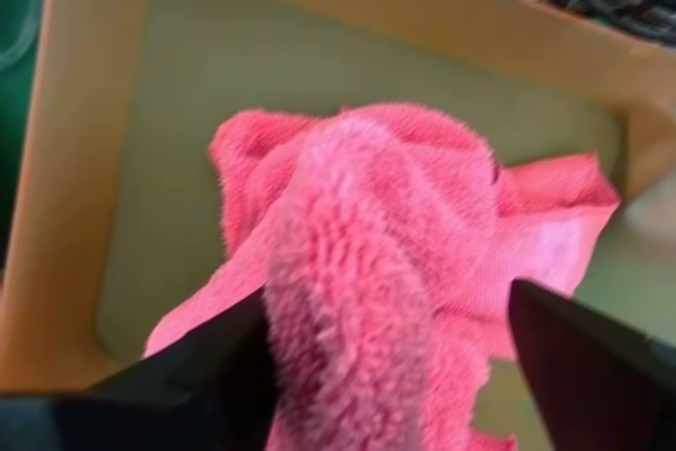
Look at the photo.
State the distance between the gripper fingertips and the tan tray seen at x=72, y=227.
The fingertips are 0.122 metres from the tan tray seen at x=72, y=227.
